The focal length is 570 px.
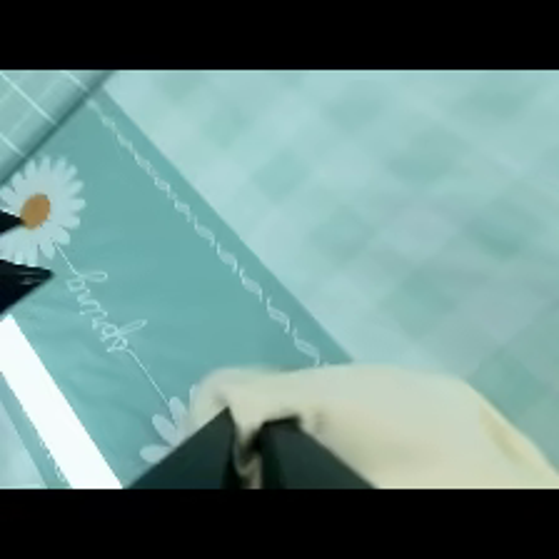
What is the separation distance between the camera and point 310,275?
443mm

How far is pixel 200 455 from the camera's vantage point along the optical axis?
0.488 feet

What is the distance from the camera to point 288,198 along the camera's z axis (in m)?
0.469

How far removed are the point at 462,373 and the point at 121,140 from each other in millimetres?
391

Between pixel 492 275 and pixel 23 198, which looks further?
pixel 23 198

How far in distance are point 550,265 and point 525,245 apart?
20 millimetres

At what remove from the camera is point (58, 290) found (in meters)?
0.557

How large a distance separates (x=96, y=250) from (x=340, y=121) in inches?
10.01

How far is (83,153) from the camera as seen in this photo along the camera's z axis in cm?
58.9

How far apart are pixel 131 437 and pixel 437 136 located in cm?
34.1

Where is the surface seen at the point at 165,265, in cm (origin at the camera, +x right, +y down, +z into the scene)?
(-6.8, -4.0, 50.7)

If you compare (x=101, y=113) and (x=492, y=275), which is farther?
(x=101, y=113)

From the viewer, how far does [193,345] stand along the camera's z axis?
0.474m

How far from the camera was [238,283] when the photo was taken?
46.9cm

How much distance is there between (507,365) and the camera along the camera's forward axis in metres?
0.365

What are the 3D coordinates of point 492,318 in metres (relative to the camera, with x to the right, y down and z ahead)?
(0.164, 0.005, 0.376)

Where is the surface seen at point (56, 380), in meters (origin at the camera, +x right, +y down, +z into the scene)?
(-0.173, 0.065, 0.532)

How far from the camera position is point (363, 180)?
0.444m

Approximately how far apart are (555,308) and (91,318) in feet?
1.239

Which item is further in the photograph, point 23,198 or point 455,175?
point 23,198

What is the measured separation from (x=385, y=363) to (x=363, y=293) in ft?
0.179
